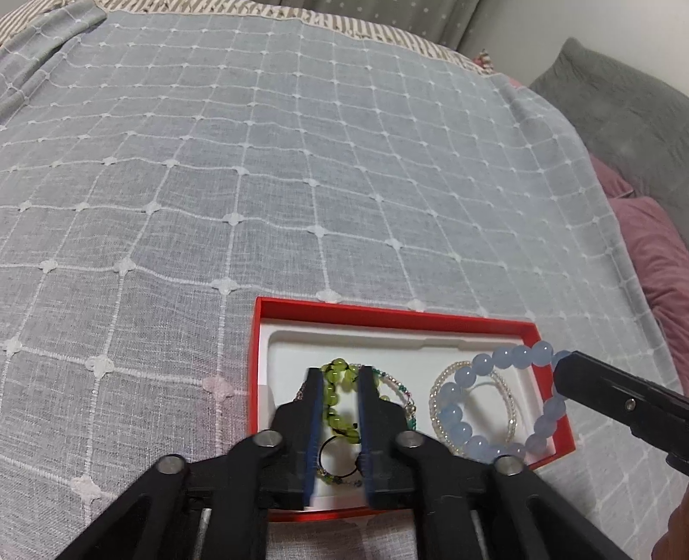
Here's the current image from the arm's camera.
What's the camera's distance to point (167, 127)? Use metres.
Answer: 0.302
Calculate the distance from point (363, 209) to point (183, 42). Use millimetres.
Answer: 561
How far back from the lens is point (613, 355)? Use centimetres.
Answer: 29.6
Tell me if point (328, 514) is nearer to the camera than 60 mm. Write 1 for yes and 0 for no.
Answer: 0
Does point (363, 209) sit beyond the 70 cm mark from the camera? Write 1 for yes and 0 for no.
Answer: 0
